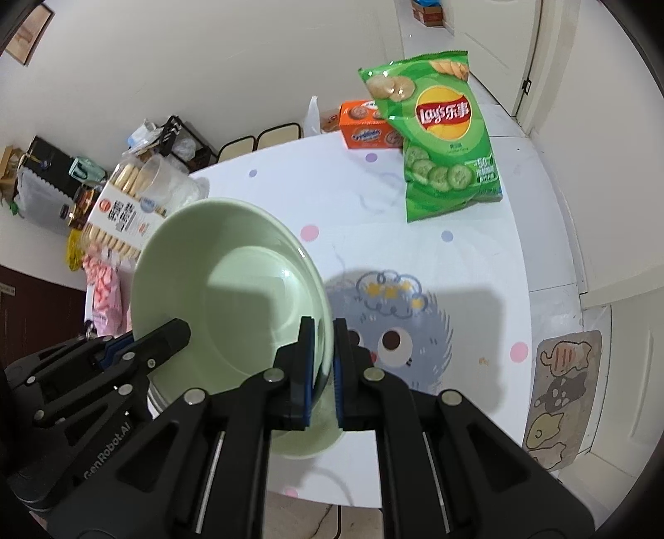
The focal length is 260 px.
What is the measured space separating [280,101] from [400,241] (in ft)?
2.96

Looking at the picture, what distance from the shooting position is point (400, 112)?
0.735 ft

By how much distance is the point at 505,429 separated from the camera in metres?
0.19

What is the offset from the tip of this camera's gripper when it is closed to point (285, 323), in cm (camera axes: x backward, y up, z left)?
(-2.3, -0.2, 2.3)

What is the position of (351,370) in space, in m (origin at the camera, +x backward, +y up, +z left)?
(-0.081, -0.037, -0.010)

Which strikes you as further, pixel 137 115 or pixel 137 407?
pixel 137 115

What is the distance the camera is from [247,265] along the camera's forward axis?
154 millimetres

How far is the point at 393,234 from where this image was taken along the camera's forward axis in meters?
0.30

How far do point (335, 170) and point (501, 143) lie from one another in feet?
3.89

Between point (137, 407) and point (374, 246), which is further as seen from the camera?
point (374, 246)

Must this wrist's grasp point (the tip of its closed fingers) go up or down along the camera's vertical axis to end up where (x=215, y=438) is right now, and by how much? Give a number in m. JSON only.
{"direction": "down", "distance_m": 0.019}

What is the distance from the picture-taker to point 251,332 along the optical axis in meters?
0.16

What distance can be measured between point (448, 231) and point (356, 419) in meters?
0.27

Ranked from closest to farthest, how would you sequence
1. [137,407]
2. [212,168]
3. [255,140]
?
[137,407]
[212,168]
[255,140]

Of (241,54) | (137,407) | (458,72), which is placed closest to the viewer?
(137,407)

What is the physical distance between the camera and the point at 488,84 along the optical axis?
99.8 centimetres

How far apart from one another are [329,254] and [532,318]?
0.98 meters

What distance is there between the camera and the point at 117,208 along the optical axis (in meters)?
0.35

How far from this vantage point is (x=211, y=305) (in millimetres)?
160

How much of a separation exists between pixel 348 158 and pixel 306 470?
0.43 meters

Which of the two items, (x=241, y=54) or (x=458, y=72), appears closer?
(x=458, y=72)

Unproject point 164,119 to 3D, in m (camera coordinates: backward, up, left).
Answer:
(-0.866, 0.639, 0.707)

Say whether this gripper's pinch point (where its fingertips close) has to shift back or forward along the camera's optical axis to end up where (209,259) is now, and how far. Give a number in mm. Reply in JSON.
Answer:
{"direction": "forward", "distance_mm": 20}

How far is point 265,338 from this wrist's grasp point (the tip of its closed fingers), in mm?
47

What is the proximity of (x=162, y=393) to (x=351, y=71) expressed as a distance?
3.343ft

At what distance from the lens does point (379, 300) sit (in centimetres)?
28.2

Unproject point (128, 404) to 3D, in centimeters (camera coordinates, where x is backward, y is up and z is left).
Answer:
(-6.5, -5.5, 7.3)
